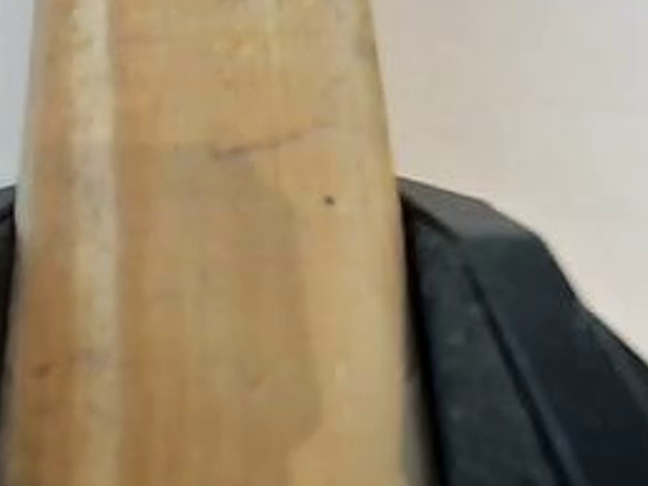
Operator: does the surface at (432,444) exceed 0.05 m in distance from the camera
Return a boolean.
Robot: true
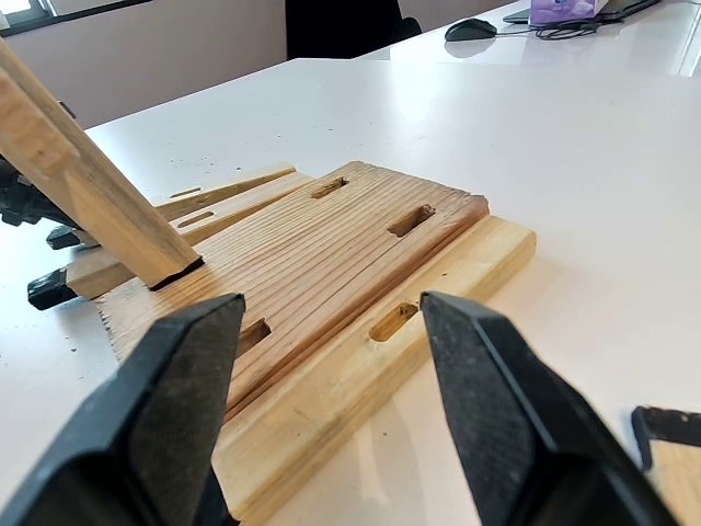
Operator: does the surface at (315,354) exceed 0.09 m in distance from the camera
Return a boolean.
Robot: true
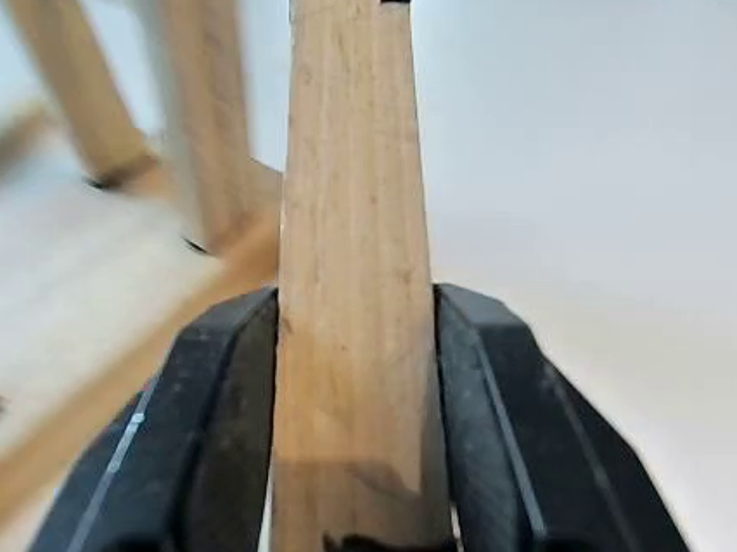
Operator: does the surface at (575,440) exceed 0.1 m in distance from the camera
Return a boolean.
Robot: false
